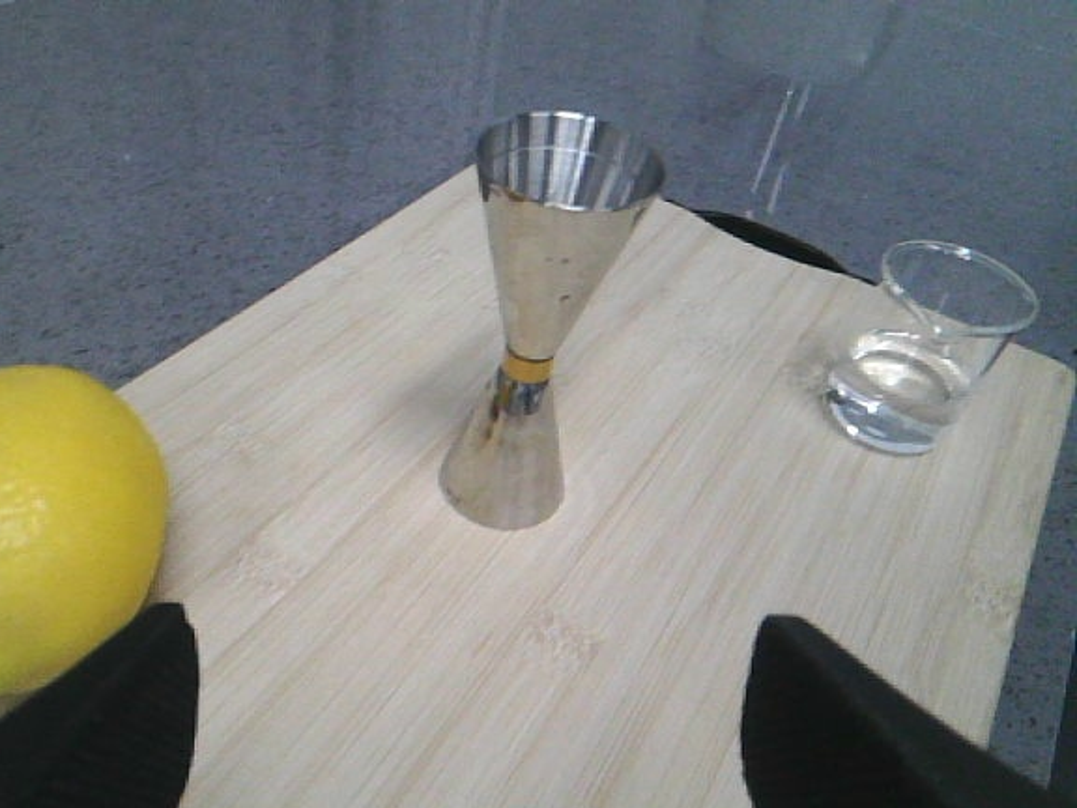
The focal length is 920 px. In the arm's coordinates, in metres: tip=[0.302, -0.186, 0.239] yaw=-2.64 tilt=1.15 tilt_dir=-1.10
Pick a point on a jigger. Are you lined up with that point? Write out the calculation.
Jigger: at (567, 182)
Spot straight below the gripper: below the picture
Offset right in the picture ~ 0.025 m
Offset up in the picture ~ 0.153 m
Picture right, in the arm's axes = (cos(yaw), sin(yaw)) = (cos(-2.64), sin(-2.64)) = (-0.877, -0.481)
Picture up, in the arm's axes = (-sin(yaw), cos(yaw)) = (0.481, -0.877)
Move = offset right * picture right + offset up * picture up = 0.025 * (-0.877, -0.481) + 0.153 * (0.481, -0.877) = (0.052, -0.146) m
Target = tip + move = (0.302, -0.186) + (0.052, -0.146) = (0.354, -0.332) m
Length of the move = sqrt(0.052**2 + (-0.146)**2) = 0.155 m
Lined up (within 0.02 m)? 0.155 >= 0.02, so no
